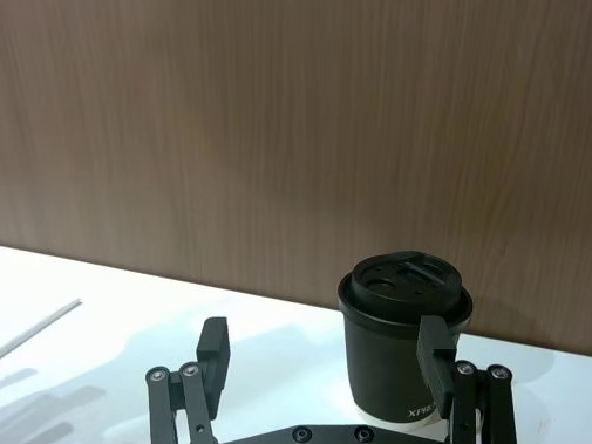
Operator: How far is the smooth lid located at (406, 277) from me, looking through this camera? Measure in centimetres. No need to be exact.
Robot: It's 31 centimetres away.
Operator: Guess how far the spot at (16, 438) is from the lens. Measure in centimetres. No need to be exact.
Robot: It's 31 centimetres away.
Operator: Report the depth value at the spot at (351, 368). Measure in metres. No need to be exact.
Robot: I'd say 0.32 metres.
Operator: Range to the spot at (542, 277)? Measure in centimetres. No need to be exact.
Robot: The spot at (542, 277) sits about 40 centimetres away.
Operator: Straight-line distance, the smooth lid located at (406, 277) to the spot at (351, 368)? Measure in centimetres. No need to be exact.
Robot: They're about 8 centimetres apart.
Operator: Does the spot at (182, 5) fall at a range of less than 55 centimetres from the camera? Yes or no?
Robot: yes
